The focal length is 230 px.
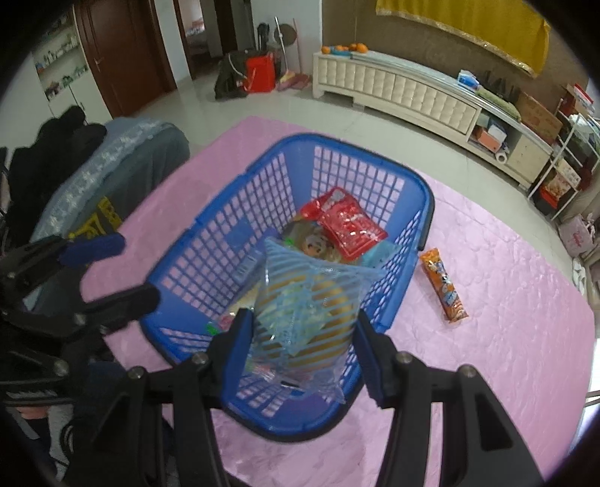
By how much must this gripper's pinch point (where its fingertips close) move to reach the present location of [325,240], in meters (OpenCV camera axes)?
(0.025, -0.051, 0.112)

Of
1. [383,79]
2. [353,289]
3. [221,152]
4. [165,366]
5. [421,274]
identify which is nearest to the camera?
[353,289]

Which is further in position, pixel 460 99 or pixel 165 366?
pixel 460 99

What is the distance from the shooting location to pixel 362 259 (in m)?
0.218

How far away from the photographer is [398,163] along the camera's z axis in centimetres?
21.4

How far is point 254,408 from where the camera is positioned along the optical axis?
12.3 centimetres

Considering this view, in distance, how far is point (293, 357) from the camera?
0.326 feet

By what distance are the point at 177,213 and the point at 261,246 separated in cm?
20.0

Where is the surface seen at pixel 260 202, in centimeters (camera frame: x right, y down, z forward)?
(-4.5, -5.8, 25.3)

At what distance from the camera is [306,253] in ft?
0.779

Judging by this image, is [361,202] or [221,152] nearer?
[361,202]

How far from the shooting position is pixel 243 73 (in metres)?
1.341

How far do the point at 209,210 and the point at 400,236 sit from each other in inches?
7.77

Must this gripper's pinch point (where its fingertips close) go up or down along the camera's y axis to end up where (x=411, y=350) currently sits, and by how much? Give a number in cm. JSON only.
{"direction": "down", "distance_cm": 8.3}

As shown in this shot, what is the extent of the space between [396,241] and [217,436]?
0.316 m

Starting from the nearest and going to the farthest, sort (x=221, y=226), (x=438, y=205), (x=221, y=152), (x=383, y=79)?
(x=221, y=226) → (x=438, y=205) → (x=221, y=152) → (x=383, y=79)

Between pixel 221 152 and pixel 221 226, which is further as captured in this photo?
pixel 221 152

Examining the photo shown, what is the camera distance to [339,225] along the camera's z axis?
9.07 inches

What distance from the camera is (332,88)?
130.8 cm

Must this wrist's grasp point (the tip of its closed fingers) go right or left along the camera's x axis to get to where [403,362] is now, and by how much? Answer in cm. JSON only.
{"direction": "right", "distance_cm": 3.6}

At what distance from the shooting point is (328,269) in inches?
4.37

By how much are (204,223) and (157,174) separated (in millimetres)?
581

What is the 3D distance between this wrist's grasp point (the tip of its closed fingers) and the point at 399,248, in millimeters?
130

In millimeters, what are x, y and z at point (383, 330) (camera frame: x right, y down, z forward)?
(54, 50, 139)

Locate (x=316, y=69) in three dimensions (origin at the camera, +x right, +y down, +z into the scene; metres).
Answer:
(0.107, -1.294, 1.220)

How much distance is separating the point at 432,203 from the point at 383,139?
1192 millimetres
